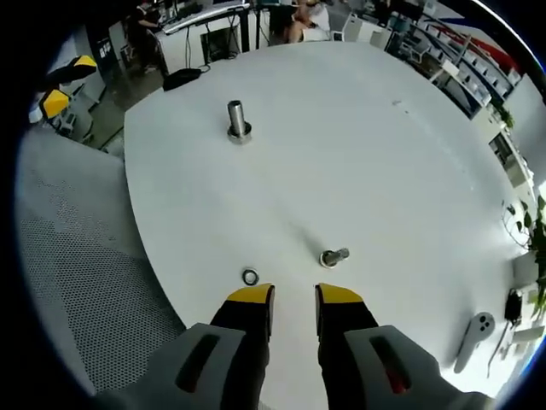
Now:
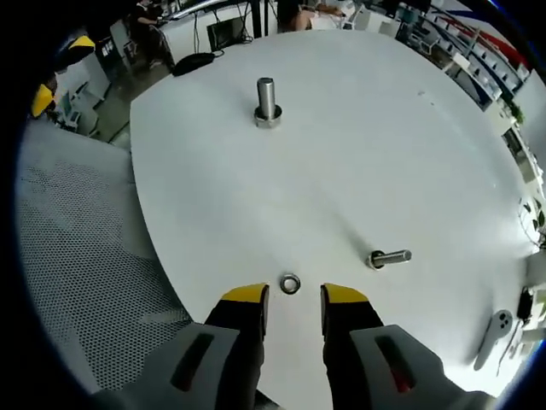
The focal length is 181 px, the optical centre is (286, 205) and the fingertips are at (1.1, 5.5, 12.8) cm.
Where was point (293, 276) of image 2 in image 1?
[254, 270]
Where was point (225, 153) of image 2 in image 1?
[203, 166]
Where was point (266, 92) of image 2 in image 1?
[236, 113]
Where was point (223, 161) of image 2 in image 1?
[201, 173]
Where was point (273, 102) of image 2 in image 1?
[242, 121]
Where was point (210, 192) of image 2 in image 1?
[190, 200]
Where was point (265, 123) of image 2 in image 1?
[237, 140]
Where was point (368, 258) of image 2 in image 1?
[320, 257]
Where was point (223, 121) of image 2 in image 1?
[202, 137]
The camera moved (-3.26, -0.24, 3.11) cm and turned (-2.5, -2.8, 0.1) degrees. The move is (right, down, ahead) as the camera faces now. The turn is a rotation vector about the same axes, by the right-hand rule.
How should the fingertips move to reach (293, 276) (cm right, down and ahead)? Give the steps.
Match in image 1: (254, 270)
Lens distortion: too large to triangulate
Depth by eye ≈ 15.8 cm
Right of the camera ≈ 0.7 cm
Down from the camera ≈ 6.6 cm
From the fingertips = (right, down, depth) − fingertips = (0.7, 6.6, 15.8) − (1.1, 5.5, 12.8) = (-0.4, 1.1, 3.0) cm
Would the fingertips close on that exact spot? no
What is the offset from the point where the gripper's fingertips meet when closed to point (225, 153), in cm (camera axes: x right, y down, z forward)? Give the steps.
Match in image 1: (203, 166)
Lens distortion: too large to triangulate
Depth by eye ≈ 20.4 cm
Right of the camera ≈ -7.4 cm
Down from the camera ≈ -6.3 cm
From the fingertips = (right, down, depth) − fingertips = (-7.4, -6.3, 20.4) − (1.1, 5.5, 12.8) = (-8.5, -11.8, 7.6) cm
Would the fingertips close on that exact spot? no
